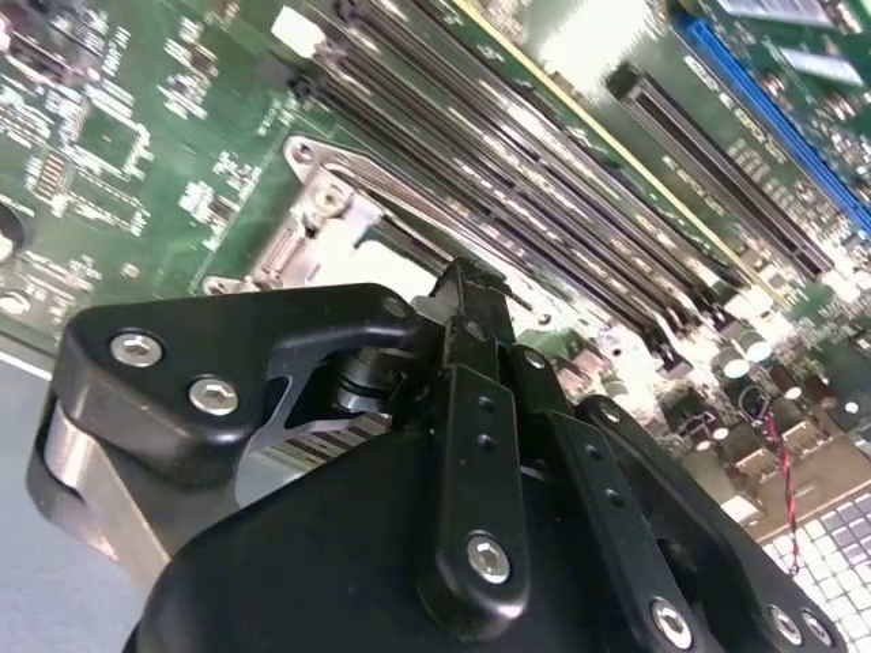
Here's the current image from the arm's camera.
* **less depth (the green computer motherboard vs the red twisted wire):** the green computer motherboard
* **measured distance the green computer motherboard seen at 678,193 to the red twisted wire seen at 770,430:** 4 inches
